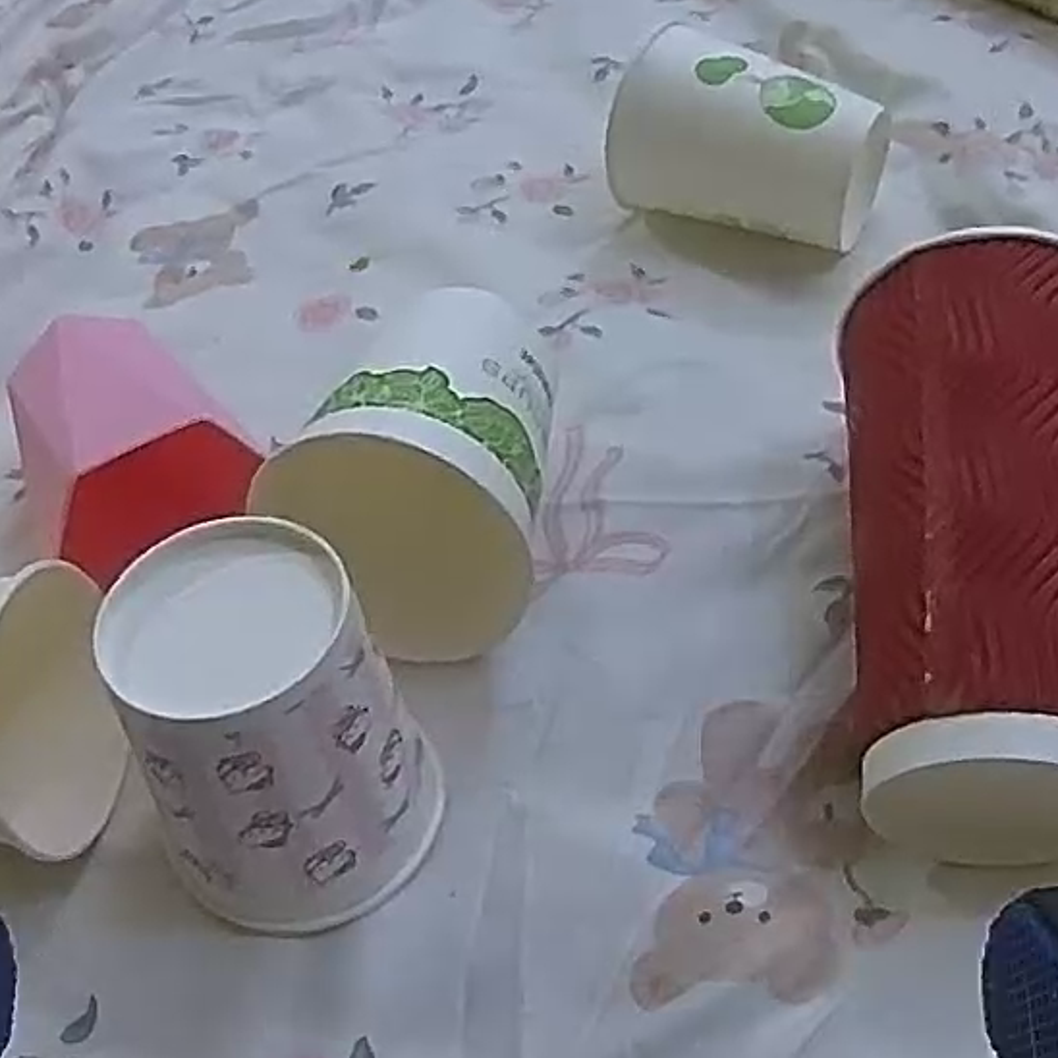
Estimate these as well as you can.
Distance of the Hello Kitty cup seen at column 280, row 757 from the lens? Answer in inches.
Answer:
8.8
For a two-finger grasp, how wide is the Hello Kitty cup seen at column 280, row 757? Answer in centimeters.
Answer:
5.4
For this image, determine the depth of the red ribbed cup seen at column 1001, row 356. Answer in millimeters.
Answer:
244
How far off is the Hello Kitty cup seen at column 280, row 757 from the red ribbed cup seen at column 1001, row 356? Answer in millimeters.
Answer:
175
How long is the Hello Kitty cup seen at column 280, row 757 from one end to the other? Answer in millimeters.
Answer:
92
